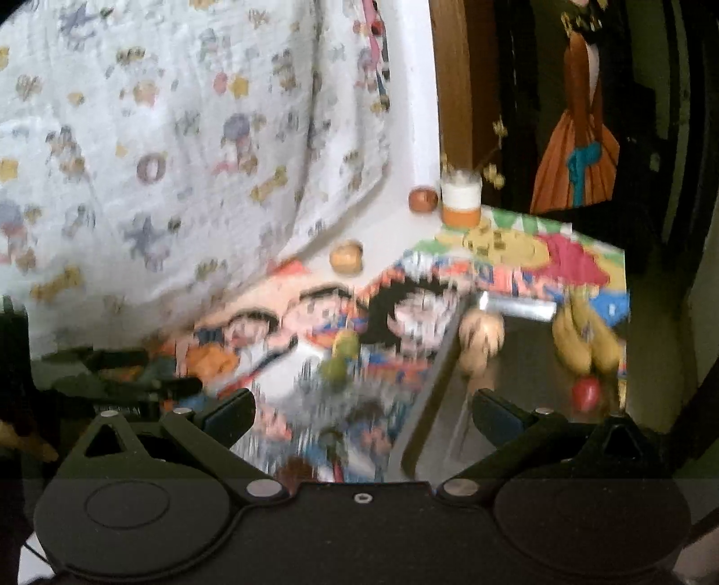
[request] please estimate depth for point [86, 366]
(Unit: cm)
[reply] About 23.7 centimeters from the camera.
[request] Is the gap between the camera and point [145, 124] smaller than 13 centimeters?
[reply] no
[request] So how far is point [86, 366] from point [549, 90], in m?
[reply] Close to 1.171 meters.
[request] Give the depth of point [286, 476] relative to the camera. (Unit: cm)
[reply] Maybe 26.2 centimeters.
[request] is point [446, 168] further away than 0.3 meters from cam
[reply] yes
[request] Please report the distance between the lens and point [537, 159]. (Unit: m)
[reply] 0.843 meters from the camera.
